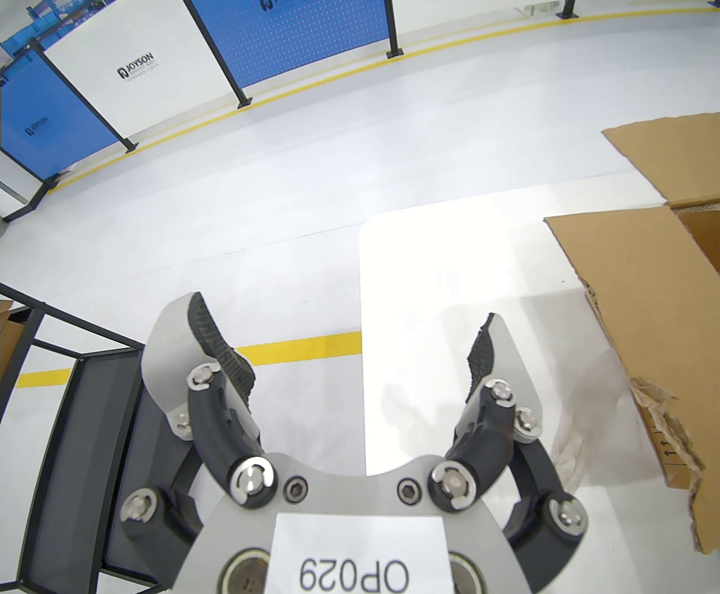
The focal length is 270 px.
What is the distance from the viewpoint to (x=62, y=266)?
1869 mm

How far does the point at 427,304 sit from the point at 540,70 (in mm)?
2259

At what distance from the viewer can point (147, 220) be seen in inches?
72.95

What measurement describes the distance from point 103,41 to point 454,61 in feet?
8.87

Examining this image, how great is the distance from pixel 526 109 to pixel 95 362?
241.3 cm

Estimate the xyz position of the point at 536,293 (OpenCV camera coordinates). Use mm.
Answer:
(258, -15, 363)

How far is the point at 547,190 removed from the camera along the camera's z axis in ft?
1.42

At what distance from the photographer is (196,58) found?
80.02 inches

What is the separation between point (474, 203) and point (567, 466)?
0.39 metres

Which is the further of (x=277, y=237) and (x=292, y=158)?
(x=292, y=158)

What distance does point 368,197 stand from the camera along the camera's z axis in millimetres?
1442

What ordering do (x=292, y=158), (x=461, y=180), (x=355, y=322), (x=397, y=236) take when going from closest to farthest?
(x=397, y=236), (x=355, y=322), (x=461, y=180), (x=292, y=158)

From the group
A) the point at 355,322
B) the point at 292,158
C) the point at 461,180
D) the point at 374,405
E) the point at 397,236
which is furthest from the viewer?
the point at 292,158

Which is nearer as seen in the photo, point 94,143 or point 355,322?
point 355,322

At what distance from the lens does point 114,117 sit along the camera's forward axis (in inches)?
89.80

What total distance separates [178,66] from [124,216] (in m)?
1.33

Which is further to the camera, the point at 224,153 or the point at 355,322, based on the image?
the point at 224,153

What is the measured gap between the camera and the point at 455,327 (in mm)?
368

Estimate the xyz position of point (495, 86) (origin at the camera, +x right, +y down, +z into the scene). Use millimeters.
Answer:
(935, -1395, 1633)

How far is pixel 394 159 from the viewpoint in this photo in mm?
1530

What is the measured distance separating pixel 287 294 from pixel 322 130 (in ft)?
4.23

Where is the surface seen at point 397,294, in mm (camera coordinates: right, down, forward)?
(73, -14, 412)

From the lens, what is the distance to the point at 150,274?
1579 millimetres
